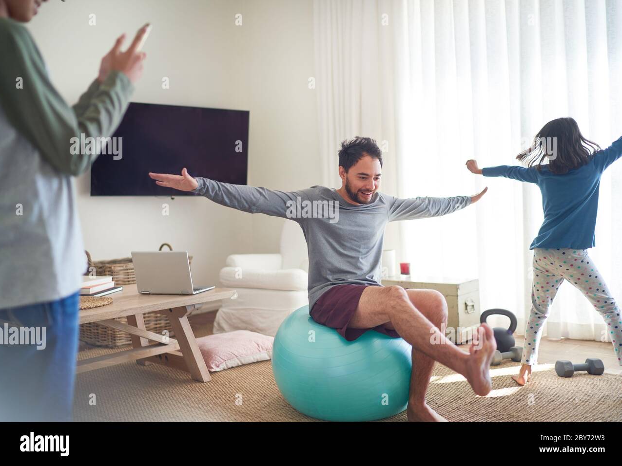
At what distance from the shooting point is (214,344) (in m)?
3.14

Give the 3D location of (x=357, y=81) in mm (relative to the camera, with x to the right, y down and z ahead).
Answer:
(373, -1226, 4378)

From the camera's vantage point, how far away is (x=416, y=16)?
405cm

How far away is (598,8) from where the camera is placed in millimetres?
3195

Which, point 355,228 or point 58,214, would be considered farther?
point 355,228

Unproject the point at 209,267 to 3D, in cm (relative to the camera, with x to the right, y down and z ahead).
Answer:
(-90, 30, 480)

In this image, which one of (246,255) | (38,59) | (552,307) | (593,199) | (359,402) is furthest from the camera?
(246,255)

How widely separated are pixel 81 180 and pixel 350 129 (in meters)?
2.11

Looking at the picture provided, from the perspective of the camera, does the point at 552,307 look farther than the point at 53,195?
Yes

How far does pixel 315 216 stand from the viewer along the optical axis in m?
2.36

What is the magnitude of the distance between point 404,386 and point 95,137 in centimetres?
155

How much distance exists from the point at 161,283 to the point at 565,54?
9.07 feet

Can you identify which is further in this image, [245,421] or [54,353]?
[245,421]

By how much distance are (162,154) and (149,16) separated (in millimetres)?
1147

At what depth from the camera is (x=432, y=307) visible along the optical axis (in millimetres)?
2155

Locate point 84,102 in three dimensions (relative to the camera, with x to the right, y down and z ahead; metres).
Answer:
(-0.45, -0.26, 1.08)

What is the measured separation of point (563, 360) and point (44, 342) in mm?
2718

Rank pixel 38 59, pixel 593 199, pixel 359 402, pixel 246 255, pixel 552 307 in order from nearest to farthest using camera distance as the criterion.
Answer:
pixel 38 59
pixel 359 402
pixel 593 199
pixel 552 307
pixel 246 255

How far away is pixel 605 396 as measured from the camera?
2.40 metres

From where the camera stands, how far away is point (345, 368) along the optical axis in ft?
6.68

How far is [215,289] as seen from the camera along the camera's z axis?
9.55 feet

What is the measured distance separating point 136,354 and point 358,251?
1.23 meters

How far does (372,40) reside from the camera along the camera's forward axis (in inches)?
169
